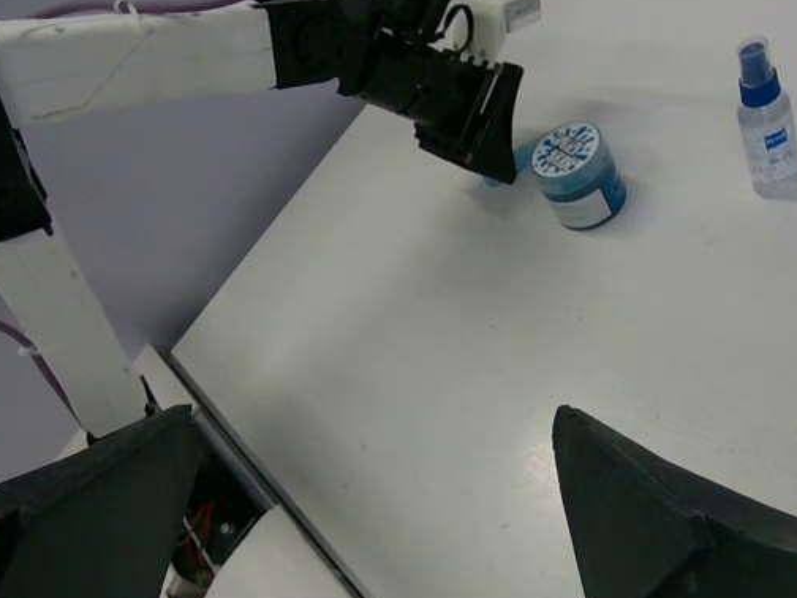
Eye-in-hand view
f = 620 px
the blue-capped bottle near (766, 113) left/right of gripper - right
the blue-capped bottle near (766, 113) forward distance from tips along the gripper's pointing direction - 12 in
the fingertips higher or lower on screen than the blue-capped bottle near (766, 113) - lower
